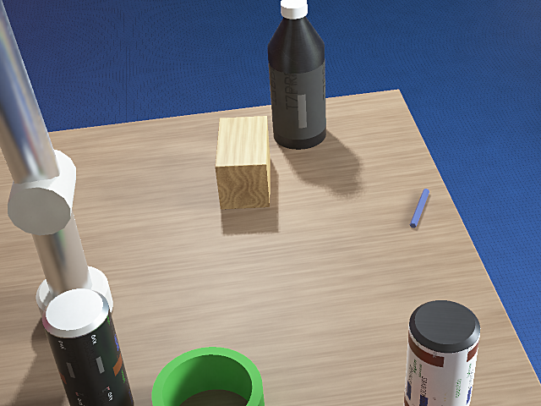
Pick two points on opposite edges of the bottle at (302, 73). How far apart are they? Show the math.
Actual size ≈ 6.6 cm
Edges: (269, 75), (324, 73)
Apparent size = sqrt((324 - 269)^2 + (75 - 73)^2) = 55 px
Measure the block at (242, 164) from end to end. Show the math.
Actual size ≈ 11.1 cm
Edges: (240, 117), (244, 207)
Apparent size = sqrt((244 - 240)^2 + (207 - 117)^2) = 90 px
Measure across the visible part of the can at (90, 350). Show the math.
Actual size ≈ 5.1 cm
Edges: (55, 360), (118, 343)
Apparent size = sqrt((118 - 55)^2 + (360 - 343)^2) = 65 px
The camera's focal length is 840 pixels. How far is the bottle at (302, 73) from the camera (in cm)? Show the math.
Depth = focal length * actual size / apparent size = 840 * 6.6 / 55 = 100.8 cm
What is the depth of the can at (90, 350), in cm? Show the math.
Depth = focal length * actual size / apparent size = 840 * 5.1 / 65 = 65.9 cm
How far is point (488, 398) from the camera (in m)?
0.743
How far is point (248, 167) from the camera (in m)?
0.929
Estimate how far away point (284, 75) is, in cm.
98.7
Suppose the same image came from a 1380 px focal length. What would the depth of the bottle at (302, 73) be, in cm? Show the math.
Depth = focal length * actual size / apparent size = 1380 * 6.6 / 55 = 165.6 cm
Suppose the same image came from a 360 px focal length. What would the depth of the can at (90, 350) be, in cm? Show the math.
Depth = focal length * actual size / apparent size = 360 * 5.1 / 65 = 28.2 cm
